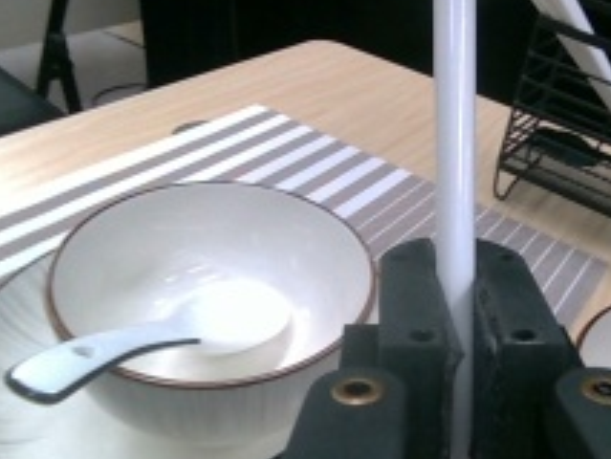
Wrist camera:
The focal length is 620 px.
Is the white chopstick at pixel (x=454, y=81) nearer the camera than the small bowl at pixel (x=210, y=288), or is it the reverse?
Depth-wise, of the white chopstick at pixel (x=454, y=81) and the small bowl at pixel (x=210, y=288), the nearer is the white chopstick.
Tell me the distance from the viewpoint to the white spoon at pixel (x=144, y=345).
Relative to the camera, the white spoon at pixel (x=144, y=345) sits at a depth of 19.8 cm.
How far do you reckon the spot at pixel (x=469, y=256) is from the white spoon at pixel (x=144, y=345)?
The spot at pixel (x=469, y=256) and the white spoon at pixel (x=144, y=345) are 13.3 cm apart.
